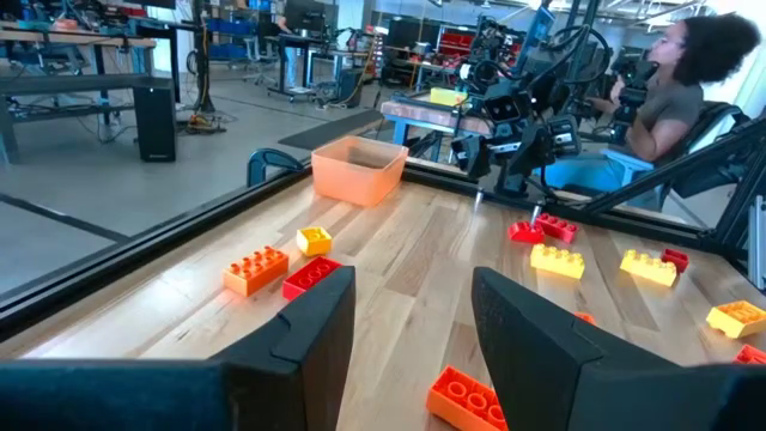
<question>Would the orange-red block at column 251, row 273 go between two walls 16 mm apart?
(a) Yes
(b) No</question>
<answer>b</answer>
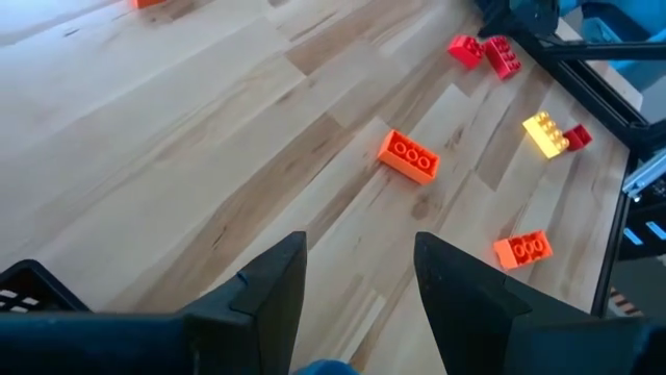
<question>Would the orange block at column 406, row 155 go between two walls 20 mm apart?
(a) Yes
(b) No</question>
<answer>b</answer>
